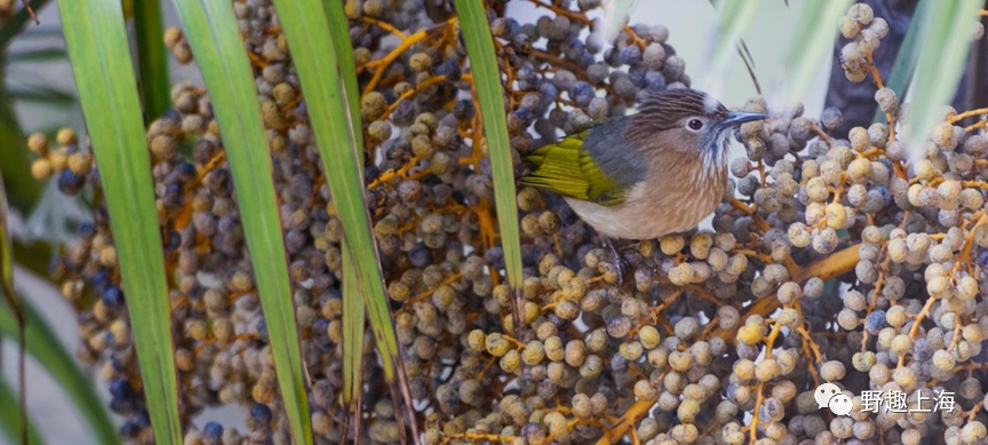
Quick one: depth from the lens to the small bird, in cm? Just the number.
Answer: 63.1
